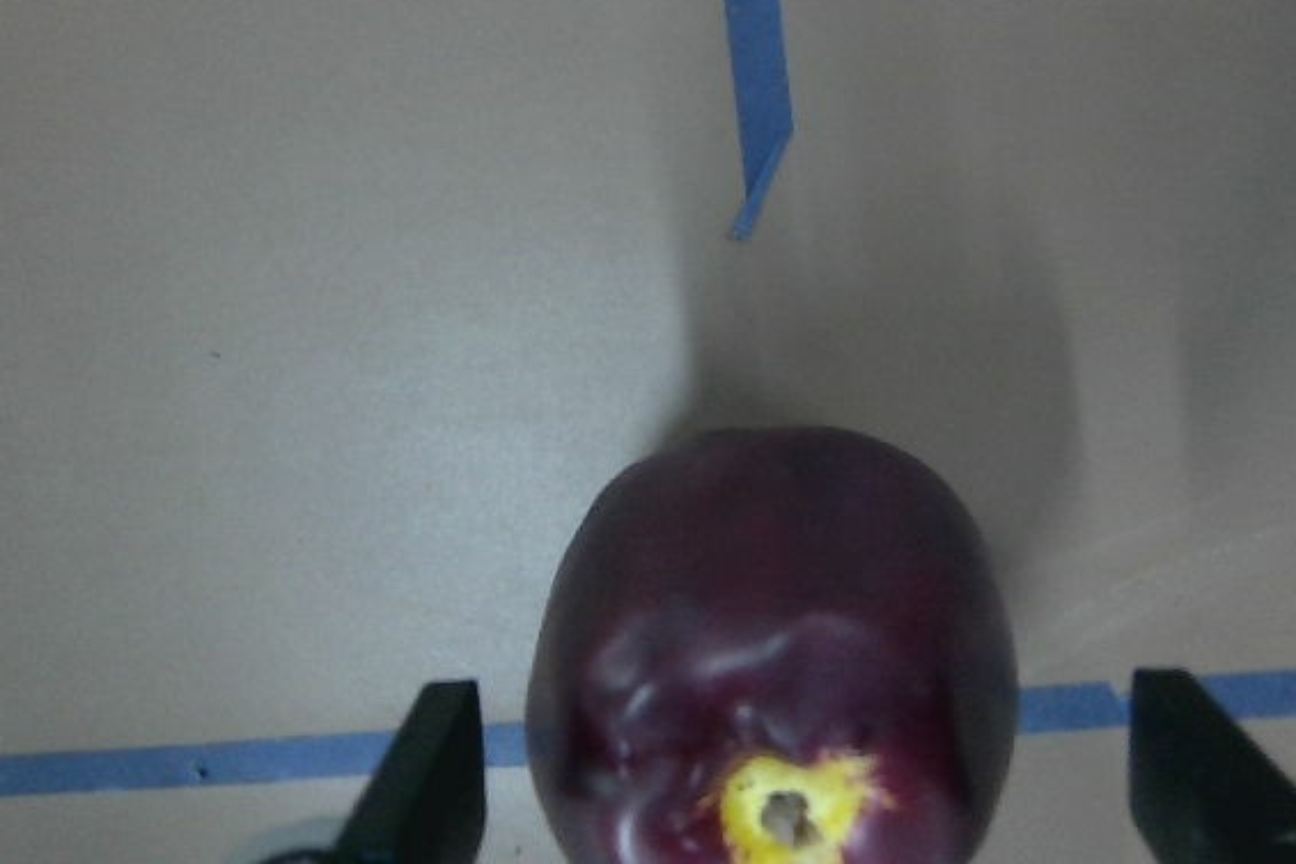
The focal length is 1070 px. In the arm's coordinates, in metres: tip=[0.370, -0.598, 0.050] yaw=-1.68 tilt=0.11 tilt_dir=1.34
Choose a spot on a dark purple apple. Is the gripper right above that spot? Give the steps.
Dark purple apple: pixel (774, 670)
Going straight down, the gripper lands at: (798, 697)
Offset right in the picture ≈ -0.003 m
Offset up in the picture ≈ 0.010 m
Picture right, in the arm's axes = (cos(yaw), sin(yaw)) = (cos(-1.68), sin(-1.68)) = (-0.109, -0.994)
Picture up, in the arm's axes = (-sin(yaw), cos(yaw)) = (0.994, -0.109)
Move = offset right × picture right + offset up × picture up = -0.003 × (-0.109, -0.994) + 0.010 × (0.994, -0.109) = (0.010, 0.002) m
Goal = tip + move = (0.370, -0.598) + (0.010, 0.002) = (0.380, -0.596) m
Length of the move = √(0.010² + 0.002²) = 0.010 m
Lined up (within 0.02 m)? 0.010 < 0.02, so yes
